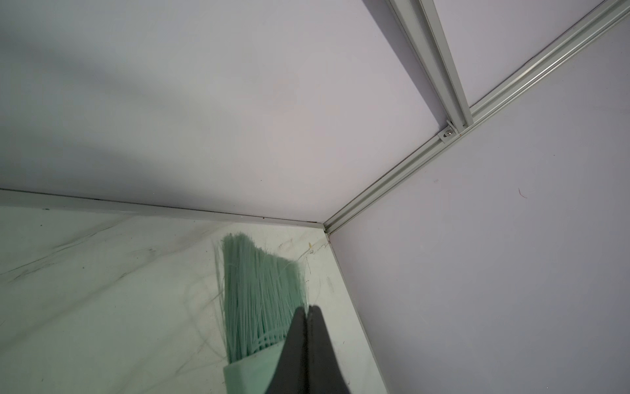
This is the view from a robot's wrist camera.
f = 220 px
Operator: Work out how much farther the spot at 264,153 lies from the camera than the spot at 226,62 does. Answer in centimetres. Reply in plain English.
Robot: Depth difference is 12.3 centimetres.
Operator: Relative to the camera, is the spot at 220,356 farther off than the spot at 557,239? Reply YES or NO.
Robot: NO
Operator: What depth would a depth sensor at the camera report for the spot at 60,22 (centimetres)? Reply in plain English.
Robot: Its depth is about 16.4 centimetres.
Operator: What's the camera depth reading for the spot at 325,277 (centimetres)? Reply in plain English.
Robot: It's about 49.9 centimetres away.
